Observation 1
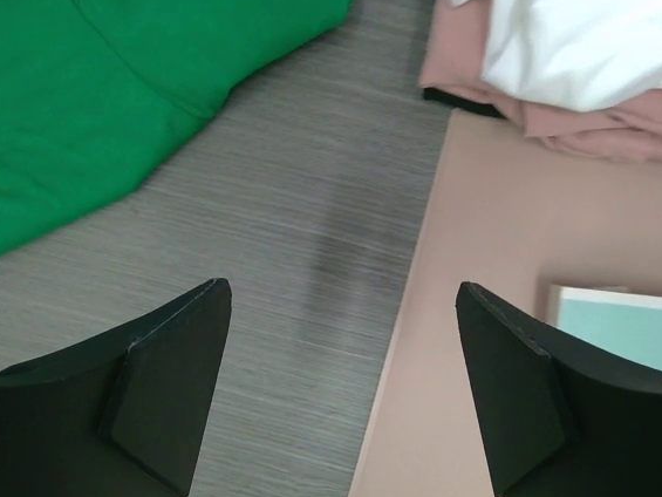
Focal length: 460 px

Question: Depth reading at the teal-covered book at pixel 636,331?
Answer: about 228 millimeters

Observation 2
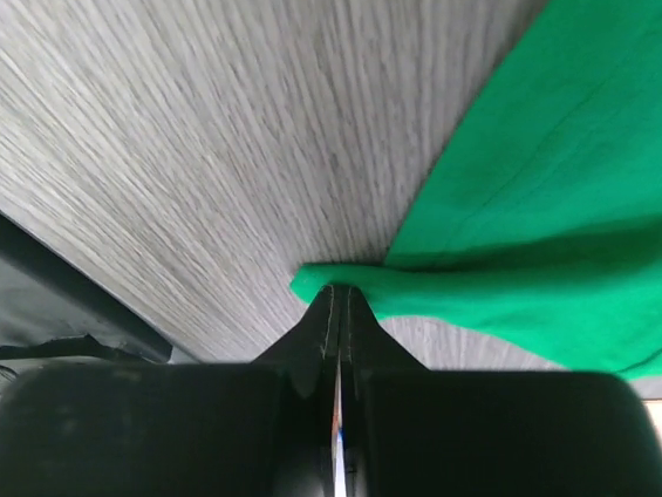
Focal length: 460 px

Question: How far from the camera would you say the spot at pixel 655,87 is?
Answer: about 82 millimeters

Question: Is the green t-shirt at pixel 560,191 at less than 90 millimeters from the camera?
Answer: no

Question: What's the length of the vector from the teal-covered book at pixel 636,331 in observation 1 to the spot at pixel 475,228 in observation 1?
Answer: about 97 millimeters

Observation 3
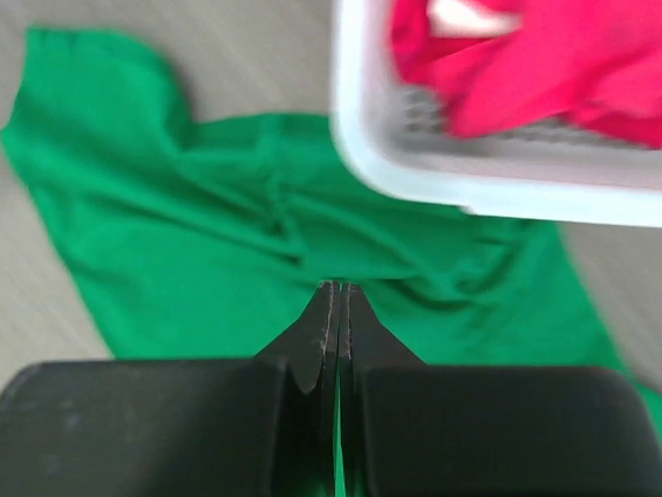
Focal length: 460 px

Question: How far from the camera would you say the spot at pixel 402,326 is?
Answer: about 294 millimeters

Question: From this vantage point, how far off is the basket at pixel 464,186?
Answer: about 195 millimeters

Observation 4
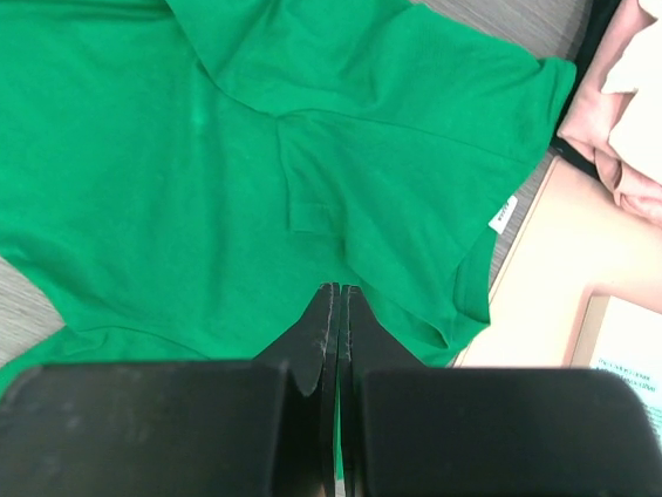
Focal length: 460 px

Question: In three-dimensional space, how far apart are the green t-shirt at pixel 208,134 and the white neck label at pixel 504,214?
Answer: about 227 millimeters

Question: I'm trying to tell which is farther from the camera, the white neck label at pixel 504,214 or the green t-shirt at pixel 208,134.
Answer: the white neck label

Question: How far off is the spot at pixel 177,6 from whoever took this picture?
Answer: about 271 millimeters

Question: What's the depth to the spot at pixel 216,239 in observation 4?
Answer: about 306 millimeters

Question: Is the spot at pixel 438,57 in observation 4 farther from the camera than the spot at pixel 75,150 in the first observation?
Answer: yes

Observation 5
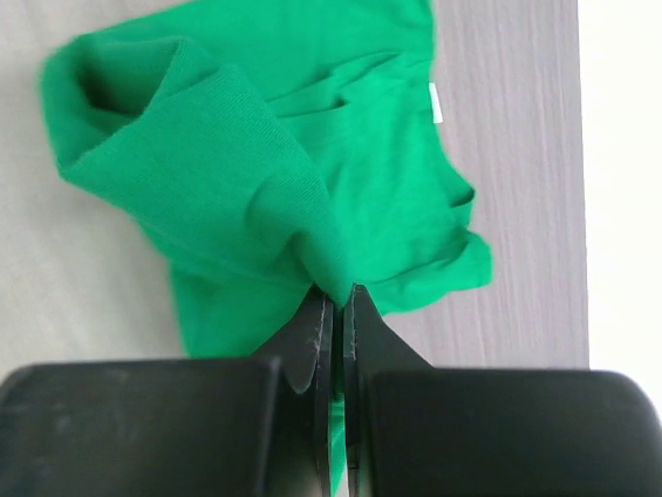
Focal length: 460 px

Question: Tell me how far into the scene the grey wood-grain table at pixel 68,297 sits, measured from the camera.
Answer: about 241 millimeters

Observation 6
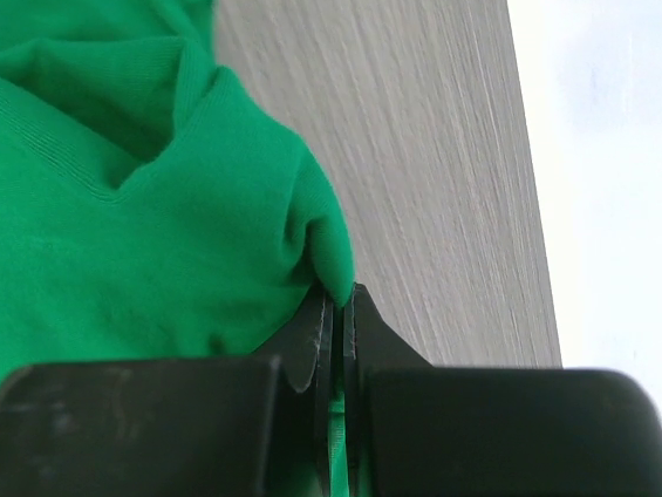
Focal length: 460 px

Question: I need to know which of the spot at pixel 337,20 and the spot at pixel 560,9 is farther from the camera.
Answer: the spot at pixel 560,9

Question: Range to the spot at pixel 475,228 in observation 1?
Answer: about 264 millimeters

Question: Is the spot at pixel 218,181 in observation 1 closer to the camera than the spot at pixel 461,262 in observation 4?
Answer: yes

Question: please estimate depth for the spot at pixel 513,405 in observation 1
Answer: about 100 millimeters

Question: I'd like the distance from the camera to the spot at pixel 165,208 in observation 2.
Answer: about 126 millimeters

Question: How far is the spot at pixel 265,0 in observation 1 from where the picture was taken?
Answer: about 246 millimeters

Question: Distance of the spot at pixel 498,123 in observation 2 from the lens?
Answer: about 94 millimeters

